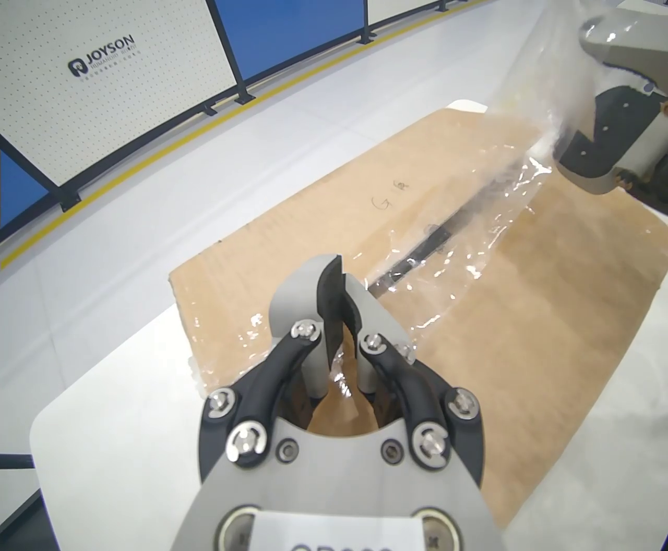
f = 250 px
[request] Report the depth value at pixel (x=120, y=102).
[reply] That's 146 cm.
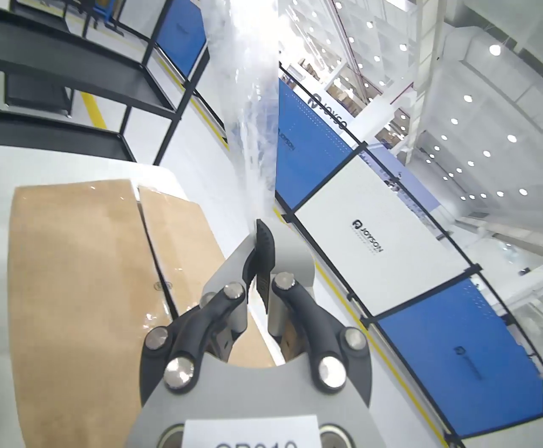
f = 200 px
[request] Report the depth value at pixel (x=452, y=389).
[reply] That's 180 cm.
